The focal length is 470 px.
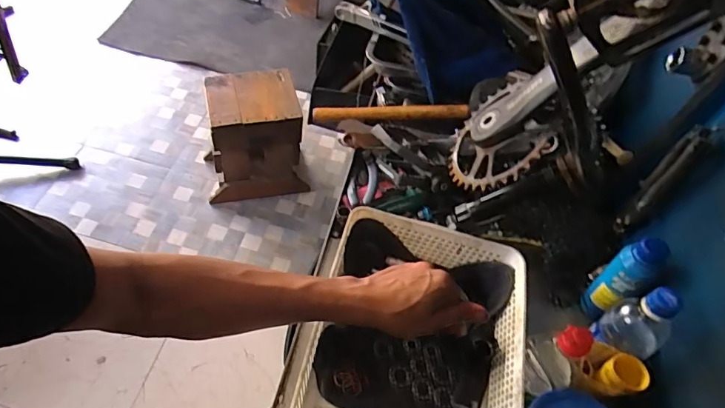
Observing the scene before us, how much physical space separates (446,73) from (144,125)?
149.2cm

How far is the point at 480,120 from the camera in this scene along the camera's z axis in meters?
0.529

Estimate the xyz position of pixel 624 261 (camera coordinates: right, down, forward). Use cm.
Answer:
(32.3, 7.3, 63.2)

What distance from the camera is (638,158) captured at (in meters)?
0.753

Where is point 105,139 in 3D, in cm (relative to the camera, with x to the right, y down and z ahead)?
(-106.0, -26.8, 183.6)

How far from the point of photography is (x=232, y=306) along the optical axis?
443 mm

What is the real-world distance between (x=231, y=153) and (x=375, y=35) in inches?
32.76

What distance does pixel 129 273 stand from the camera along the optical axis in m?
0.386

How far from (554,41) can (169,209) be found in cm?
158.7

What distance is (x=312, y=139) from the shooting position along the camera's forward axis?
6.594 feet

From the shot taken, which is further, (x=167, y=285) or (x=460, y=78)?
(x=460, y=78)

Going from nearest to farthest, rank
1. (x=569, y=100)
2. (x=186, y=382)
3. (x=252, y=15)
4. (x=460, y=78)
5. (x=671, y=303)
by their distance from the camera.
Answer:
(x=569, y=100)
(x=671, y=303)
(x=460, y=78)
(x=186, y=382)
(x=252, y=15)

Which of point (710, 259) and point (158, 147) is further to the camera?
point (158, 147)

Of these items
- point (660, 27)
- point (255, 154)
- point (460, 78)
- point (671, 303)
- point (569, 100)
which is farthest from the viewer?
point (255, 154)

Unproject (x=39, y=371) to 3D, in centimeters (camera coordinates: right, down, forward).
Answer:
(-95.2, 49.2, 125.0)

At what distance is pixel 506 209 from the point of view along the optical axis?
1.771 feet

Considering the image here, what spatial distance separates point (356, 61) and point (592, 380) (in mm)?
977

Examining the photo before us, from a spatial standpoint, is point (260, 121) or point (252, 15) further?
point (252, 15)

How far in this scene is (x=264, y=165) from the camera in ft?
5.546

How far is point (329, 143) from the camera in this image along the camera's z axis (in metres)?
2.011

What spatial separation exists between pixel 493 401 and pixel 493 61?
21.60 inches

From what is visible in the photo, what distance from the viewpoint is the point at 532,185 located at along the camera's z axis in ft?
1.708

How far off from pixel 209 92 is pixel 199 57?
85.3cm
